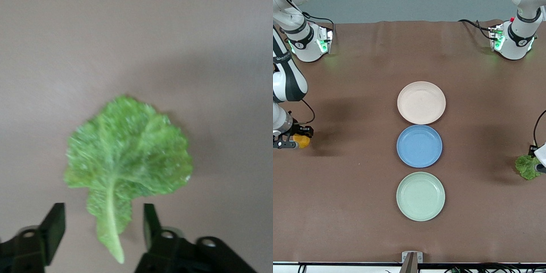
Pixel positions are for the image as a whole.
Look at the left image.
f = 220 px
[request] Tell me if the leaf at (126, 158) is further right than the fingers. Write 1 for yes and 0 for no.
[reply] 1
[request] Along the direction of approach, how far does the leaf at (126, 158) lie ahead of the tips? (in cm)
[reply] About 5.9 cm.
